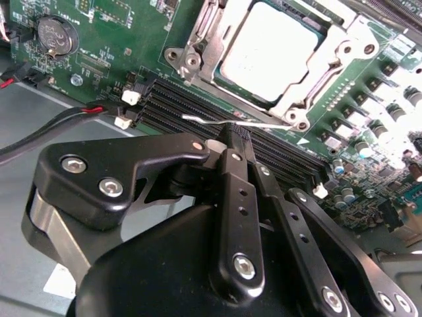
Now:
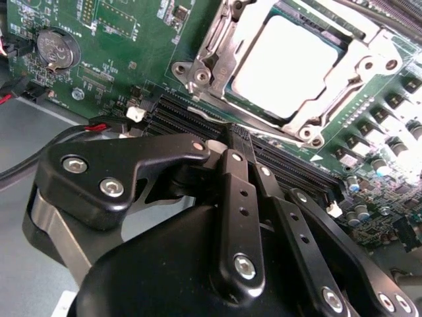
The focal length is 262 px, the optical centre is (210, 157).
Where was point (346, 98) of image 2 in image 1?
[328, 81]
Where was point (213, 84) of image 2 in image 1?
[203, 68]
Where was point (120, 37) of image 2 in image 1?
[116, 24]
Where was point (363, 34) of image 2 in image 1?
[342, 20]
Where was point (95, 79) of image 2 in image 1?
[93, 65]
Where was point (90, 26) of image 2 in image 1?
[87, 13]
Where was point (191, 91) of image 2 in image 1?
[183, 76]
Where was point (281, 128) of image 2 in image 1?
[268, 111]
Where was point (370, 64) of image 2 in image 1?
[349, 48]
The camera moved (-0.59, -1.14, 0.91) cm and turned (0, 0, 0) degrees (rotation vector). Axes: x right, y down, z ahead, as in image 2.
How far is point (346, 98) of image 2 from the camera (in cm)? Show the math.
Match in image 1: (328, 81)
Lens distortion: small
Without the rotation = (328, 81) rotated by (0, 0, 0) degrees = (328, 81)
Shift in x = 328 - 346 = -18 px
Pixels from centre = 328 - 210 = 118 px
Depth = (focal length * move right - pixels from centre * move ahead) / shift = (262 * (-0.59) - 118 * 0.91) / (-18) = (-154.58 - 107.38) / (-18) = -261.96 / (-18) = 14.6 cm
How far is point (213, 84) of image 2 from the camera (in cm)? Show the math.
Match in image 1: (203, 68)
Lens distortion: small
Without the rotation = (203, 68) rotated by (0, 0, 0) degrees = (203, 68)
Shift in y = 68 - 84 = -16 px
Pixels from centre = 68 - 157 = -89 px
Depth = (focal length * move down - pixels from centre * move ahead) / shift = (262 * (-1.14) - (-89) * 0.91) / (-16) = (-298.68 - (-80.99)) / (-16) = -217.69 / (-16) = 13.6 cm
